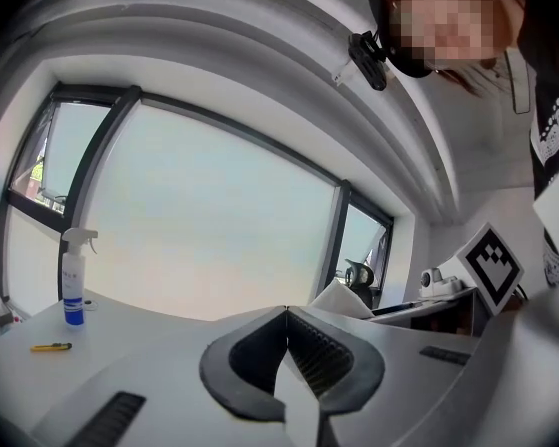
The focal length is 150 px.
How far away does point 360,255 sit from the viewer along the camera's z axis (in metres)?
1.382

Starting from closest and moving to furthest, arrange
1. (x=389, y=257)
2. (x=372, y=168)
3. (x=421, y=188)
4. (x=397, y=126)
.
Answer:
1. (x=397, y=126)
2. (x=372, y=168)
3. (x=421, y=188)
4. (x=389, y=257)

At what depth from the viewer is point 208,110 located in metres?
0.751

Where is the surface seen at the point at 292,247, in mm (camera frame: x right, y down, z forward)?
(88, 164, 1015)

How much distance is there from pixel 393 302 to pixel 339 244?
953 mm

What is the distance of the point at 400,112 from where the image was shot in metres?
0.613

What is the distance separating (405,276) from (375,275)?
1.096 feet

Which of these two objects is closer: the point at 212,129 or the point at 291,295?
the point at 212,129

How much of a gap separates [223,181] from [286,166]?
0.444 meters

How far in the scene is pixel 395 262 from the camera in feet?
4.291

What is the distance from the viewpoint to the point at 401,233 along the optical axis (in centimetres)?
134.7

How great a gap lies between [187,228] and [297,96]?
0.925 meters

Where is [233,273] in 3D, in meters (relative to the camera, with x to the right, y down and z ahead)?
(-0.273, 0.292, 0.840)

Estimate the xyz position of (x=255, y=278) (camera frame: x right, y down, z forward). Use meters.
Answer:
(-0.152, 0.341, 0.894)

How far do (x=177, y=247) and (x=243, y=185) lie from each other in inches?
20.25

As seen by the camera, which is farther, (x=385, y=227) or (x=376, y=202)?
(x=385, y=227)

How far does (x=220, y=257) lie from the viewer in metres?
0.816

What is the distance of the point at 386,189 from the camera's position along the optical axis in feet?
3.436

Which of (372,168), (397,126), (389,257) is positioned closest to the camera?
(397,126)

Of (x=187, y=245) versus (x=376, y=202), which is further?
(x=376, y=202)

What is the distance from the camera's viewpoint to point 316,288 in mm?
1052

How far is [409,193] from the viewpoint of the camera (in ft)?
4.043

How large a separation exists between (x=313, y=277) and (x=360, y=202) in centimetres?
78.1
